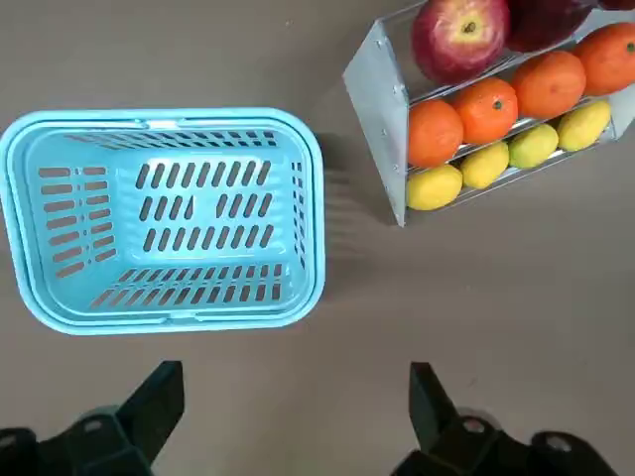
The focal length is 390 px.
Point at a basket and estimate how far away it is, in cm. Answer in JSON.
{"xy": [163, 321], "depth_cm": 42.0}
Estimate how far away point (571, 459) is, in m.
0.084
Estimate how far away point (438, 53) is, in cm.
32.2
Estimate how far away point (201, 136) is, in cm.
44.5
